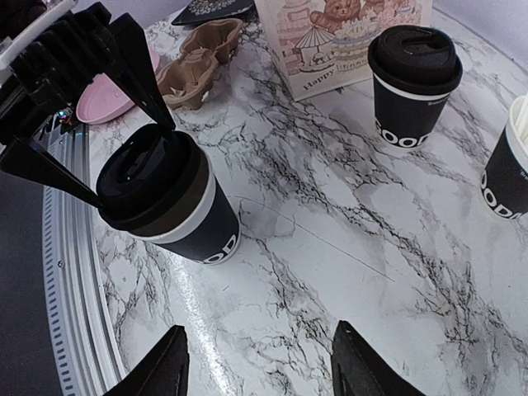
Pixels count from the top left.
What depth would a depth sensor at the camera report for the black paper cup seen at column 505, row 176 (centimetres)? 18.1
Tell me the sideways distance I'd have to cover to line up with the black lid seen at column 413, row 58. Report lengths in centimetres. Count right as positive. +12.9
How far do I need to slide sideways to line up with the black paper cup seen at column 505, row 176 (centimetres)? Count right as positive. +21.5
Would a 10 cm advance of the TCP along its approach vector fall short of the black lid seen at column 413, row 58? Yep.
Give the vertical distance between the gripper's pointing direction and the black lid seen at column 413, row 58 in the hand-mounted camera view. Report lengths in centimetres. Count down as positive. -10.6
